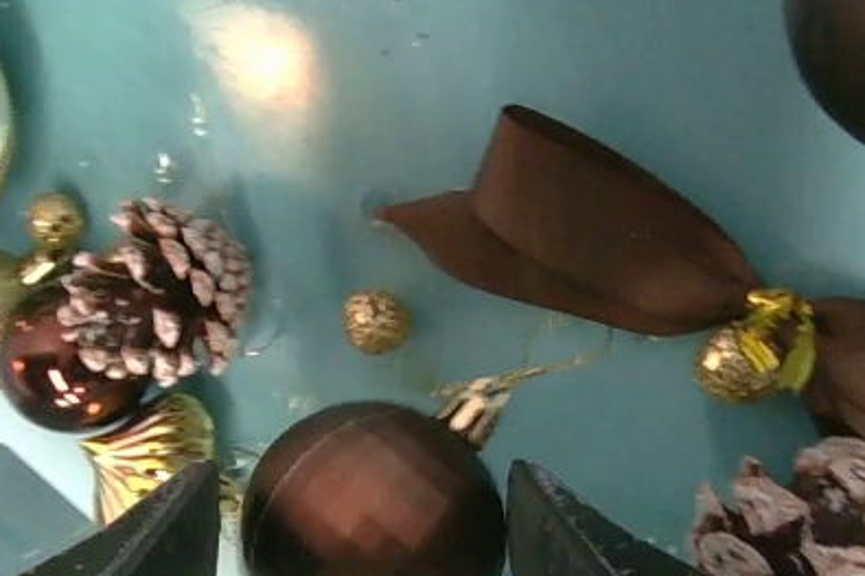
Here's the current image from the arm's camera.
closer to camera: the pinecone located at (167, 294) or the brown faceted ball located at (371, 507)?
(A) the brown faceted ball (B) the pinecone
A
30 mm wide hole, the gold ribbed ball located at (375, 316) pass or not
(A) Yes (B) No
A
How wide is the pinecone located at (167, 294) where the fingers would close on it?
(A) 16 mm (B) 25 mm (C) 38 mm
C
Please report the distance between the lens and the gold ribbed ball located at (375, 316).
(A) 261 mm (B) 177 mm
B
